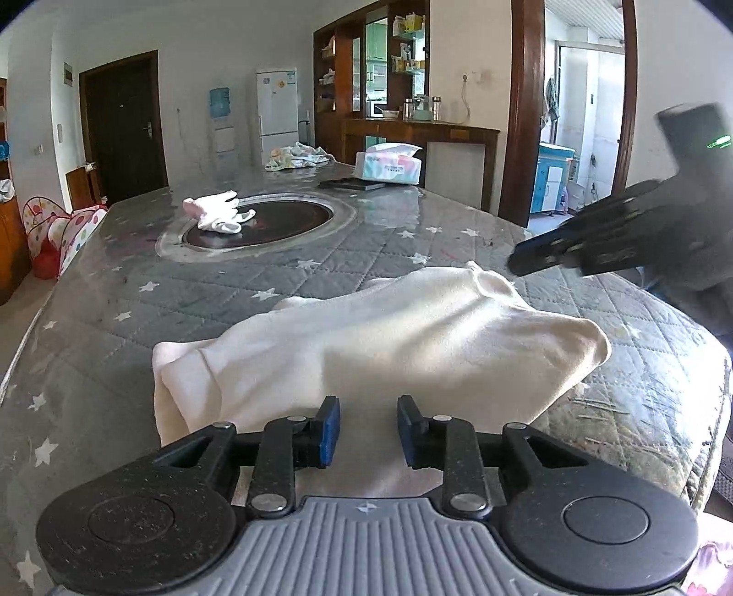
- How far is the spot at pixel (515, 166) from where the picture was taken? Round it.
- 2.0 m
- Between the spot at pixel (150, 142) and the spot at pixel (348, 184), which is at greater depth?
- the spot at pixel (150, 142)
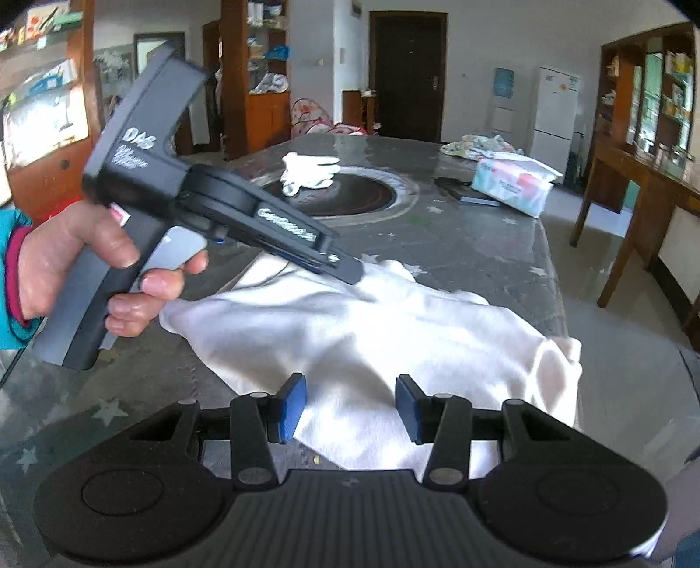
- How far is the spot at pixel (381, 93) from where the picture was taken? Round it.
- 3.8 m
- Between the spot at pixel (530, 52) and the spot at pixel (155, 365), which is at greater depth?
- the spot at pixel (530, 52)
